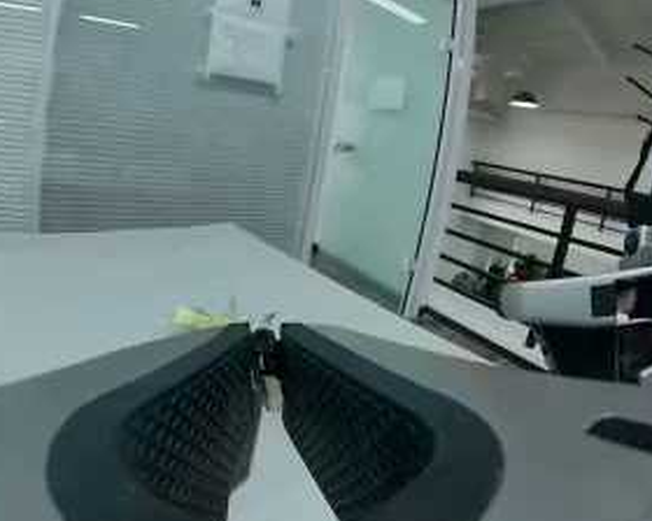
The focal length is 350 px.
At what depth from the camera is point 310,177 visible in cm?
152.2

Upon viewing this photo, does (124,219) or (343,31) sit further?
(343,31)

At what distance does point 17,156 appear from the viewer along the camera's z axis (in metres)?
0.801

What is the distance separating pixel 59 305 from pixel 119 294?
0.114m

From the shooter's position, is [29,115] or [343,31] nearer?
[29,115]

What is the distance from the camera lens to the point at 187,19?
93.9 centimetres

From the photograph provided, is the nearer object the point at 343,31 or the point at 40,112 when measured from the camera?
the point at 40,112

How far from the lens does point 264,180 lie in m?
1.388

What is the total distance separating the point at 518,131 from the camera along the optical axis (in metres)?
5.527

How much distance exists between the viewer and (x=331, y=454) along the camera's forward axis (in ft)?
0.314

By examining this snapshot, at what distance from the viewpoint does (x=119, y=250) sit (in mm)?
767

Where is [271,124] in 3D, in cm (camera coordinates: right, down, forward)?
(-21.1, -53.4, 130.3)

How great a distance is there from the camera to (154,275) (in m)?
0.709

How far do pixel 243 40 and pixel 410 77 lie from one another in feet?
4.444

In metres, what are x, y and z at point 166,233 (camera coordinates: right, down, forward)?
(-0.447, -0.060, 0.936)

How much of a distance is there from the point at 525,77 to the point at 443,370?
6240 mm

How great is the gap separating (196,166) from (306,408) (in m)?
1.237

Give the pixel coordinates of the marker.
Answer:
(266, 345)
